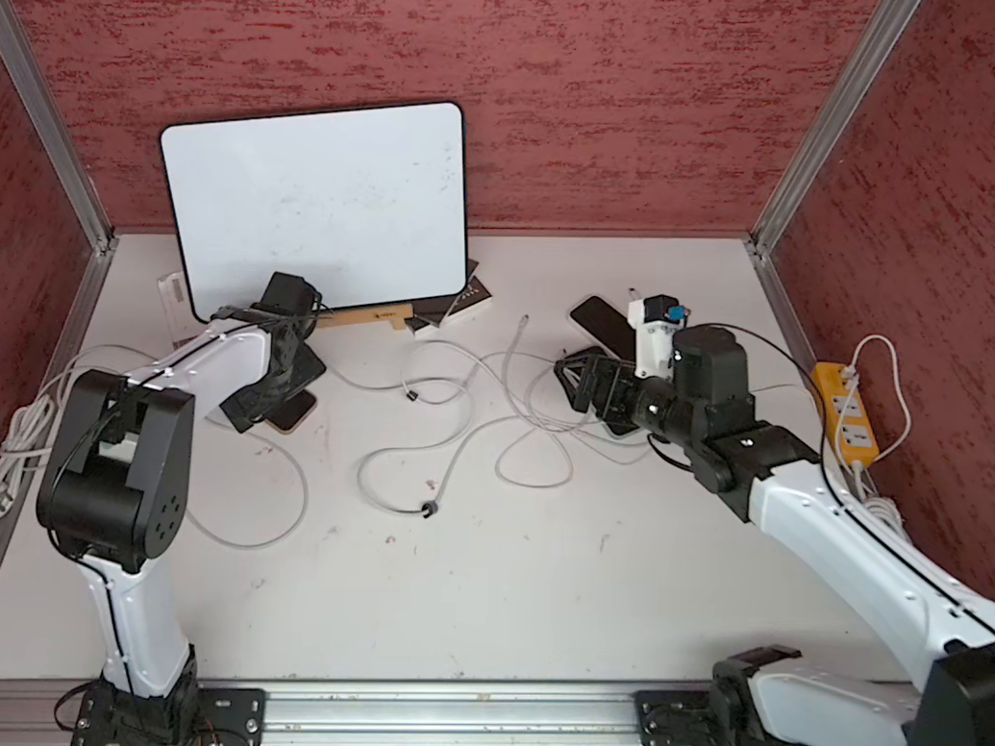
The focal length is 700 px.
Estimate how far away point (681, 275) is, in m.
1.196
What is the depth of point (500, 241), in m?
1.258
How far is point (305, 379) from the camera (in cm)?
90.5
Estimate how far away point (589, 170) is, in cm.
116.9
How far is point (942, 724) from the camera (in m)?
0.421
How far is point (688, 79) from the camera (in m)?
1.033
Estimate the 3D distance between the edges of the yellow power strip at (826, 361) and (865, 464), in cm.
15.8
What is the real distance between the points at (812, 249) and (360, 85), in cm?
78.1
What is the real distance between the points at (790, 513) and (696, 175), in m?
0.749
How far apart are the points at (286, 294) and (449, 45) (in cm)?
44.3
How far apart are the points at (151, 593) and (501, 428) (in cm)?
55.0
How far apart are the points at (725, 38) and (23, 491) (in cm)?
115.4
